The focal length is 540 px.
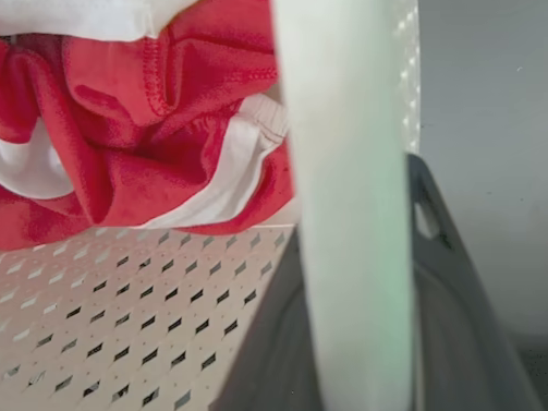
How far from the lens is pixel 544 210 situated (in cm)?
44.9

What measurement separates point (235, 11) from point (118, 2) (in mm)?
41

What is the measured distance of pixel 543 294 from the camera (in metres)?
0.493

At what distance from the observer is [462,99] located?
0.430 meters

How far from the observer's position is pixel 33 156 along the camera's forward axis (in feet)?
0.742

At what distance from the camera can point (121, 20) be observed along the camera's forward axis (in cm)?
19.5

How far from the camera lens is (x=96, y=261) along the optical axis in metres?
0.272

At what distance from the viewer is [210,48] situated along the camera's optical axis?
0.685 feet

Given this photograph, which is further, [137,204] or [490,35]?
[490,35]

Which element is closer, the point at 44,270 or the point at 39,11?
the point at 39,11

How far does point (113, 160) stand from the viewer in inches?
8.78

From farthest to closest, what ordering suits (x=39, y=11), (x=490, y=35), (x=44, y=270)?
(x=490, y=35)
(x=44, y=270)
(x=39, y=11)

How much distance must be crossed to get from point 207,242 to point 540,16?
0.300 meters

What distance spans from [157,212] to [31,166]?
0.167ft

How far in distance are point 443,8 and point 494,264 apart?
245 mm

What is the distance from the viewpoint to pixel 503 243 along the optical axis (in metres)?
0.482

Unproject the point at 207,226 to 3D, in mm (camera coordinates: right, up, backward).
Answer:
(-29, -8, -252)

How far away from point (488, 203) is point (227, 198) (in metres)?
0.314

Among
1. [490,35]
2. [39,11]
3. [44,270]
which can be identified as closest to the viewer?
[39,11]

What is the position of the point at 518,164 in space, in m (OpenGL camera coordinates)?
(0.207, 0.035, -0.437)

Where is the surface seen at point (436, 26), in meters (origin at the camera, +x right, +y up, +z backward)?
(0.129, 0.144, -0.409)

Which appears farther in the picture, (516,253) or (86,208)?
(516,253)

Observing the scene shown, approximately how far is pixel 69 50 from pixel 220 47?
5.3 centimetres
